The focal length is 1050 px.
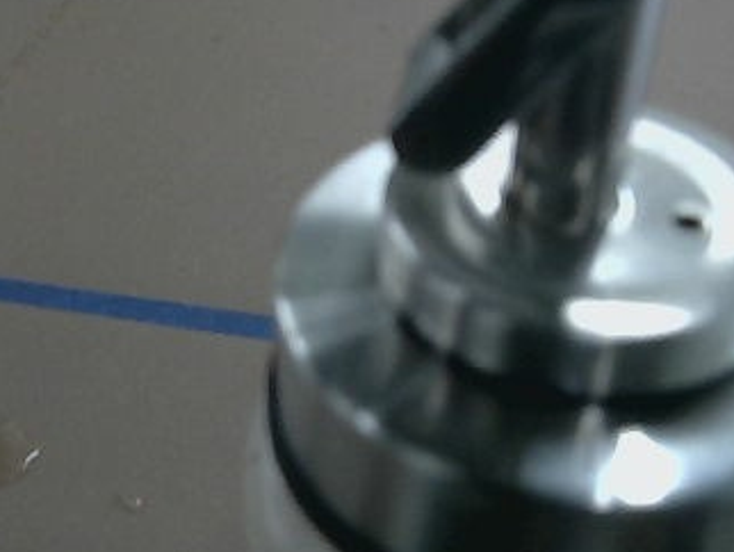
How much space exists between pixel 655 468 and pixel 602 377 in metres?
0.011

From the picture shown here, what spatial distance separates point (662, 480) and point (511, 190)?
0.035 meters

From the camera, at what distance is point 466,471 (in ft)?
0.361

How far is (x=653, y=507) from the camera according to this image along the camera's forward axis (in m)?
0.109

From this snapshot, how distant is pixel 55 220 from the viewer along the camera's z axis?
0.351 meters

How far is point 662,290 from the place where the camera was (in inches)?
4.44

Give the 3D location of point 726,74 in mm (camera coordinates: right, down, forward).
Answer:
(147, -82, 434)

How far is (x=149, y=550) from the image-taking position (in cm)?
25.7

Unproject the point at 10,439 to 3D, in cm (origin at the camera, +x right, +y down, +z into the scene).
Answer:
(-9.5, 4.4, 28.2)

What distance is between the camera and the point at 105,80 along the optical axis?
414 mm

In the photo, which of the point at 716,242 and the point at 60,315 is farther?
the point at 60,315

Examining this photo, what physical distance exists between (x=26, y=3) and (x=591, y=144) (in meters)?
0.398

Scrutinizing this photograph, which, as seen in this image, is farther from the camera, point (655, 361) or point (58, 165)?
point (58, 165)

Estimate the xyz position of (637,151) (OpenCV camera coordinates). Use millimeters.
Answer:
(32, -15, 127)

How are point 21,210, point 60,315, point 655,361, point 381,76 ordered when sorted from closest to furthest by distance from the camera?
point 655,361 < point 60,315 < point 21,210 < point 381,76

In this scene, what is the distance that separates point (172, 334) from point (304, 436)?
0.201m

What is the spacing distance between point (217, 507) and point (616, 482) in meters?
0.175

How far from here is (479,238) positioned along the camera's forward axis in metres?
0.117

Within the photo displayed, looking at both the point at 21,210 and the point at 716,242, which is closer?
the point at 716,242

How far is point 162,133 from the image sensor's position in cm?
39.0

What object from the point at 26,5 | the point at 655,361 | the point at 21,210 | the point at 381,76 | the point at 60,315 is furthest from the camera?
the point at 26,5

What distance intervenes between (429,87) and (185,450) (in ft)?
0.643

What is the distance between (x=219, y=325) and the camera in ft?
1.040
